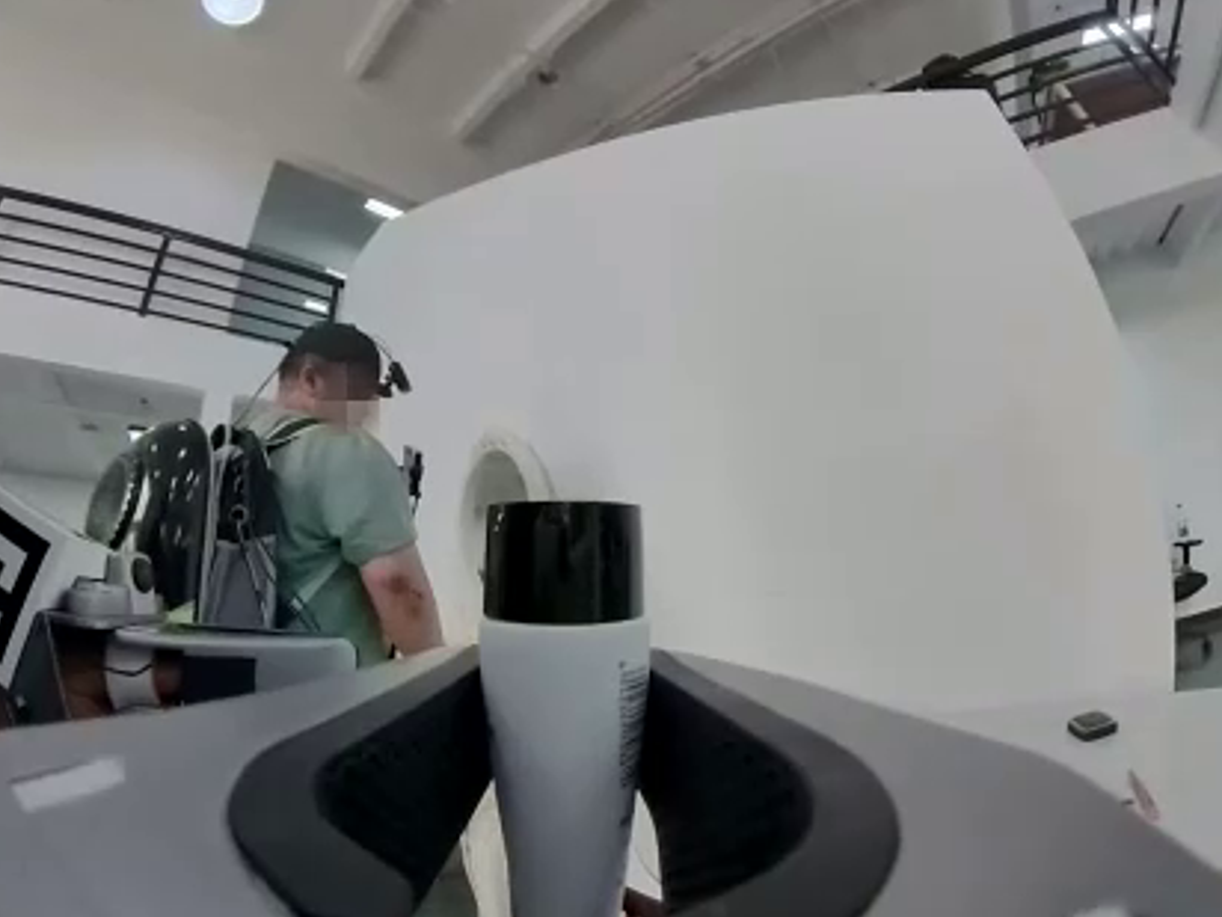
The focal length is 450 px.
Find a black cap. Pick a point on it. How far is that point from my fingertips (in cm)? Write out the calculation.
Where the fingertips would meet: pixel (547, 654), depth ≈ 10.7 cm
Black cap: pixel (559, 559), depth ≈ 8.3 cm
Forward = object depth − fingertip depth = 8.3 − 10.7 = -2.4 cm
Right of the fingertips ≈ 0.4 cm
Down from the fingertips ≈ -3.1 cm
Straight-line distance = √(forward² + right² + down²) = √((-2.4)² + 0.4² + (-3.1)²) = 3.9 cm
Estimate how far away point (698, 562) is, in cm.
103.7
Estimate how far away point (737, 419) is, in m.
1.020
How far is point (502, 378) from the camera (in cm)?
169.2
